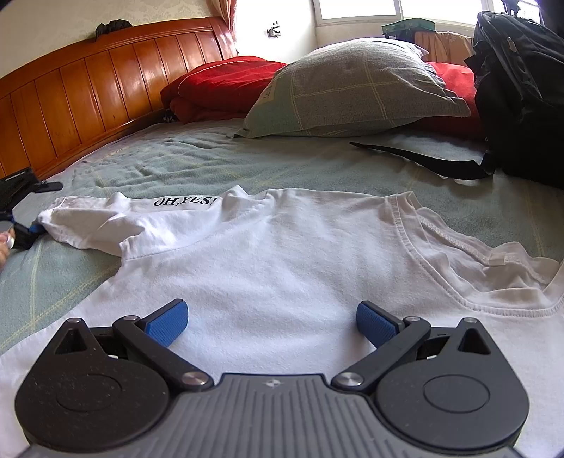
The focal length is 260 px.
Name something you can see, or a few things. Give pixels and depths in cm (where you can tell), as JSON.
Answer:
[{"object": "white T-shirt", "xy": [282, 254], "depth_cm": 19.2}, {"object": "black backpack", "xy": [522, 92]}, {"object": "loose strap", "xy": [423, 159], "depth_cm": 28.8}, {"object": "green blanket", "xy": [212, 162], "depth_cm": 40.8}, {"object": "red quilt", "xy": [226, 85], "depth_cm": 70.4}, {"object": "wooden headboard", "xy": [88, 95], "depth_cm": 78.5}]

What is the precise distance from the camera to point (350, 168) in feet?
1.028

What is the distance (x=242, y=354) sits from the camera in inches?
5.06

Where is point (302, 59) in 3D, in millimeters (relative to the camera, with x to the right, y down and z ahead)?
(71, -440, 519)

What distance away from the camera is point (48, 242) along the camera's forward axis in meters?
0.279

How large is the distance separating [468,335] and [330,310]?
8.3 centimetres

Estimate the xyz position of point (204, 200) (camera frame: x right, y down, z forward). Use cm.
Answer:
(-7.9, -4.7, 29.1)

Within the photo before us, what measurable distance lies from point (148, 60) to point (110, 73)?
0.678ft

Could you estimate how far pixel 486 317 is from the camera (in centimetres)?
11.2

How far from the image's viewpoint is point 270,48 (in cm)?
161.2

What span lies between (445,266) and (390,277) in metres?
0.045

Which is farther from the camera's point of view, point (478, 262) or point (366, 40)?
point (366, 40)

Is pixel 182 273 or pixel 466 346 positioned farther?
pixel 182 273

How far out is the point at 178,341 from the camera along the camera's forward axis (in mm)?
139

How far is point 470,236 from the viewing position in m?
0.175

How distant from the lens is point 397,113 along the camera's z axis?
355 mm

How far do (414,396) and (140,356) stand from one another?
74 mm

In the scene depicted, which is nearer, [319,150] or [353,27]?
[319,150]
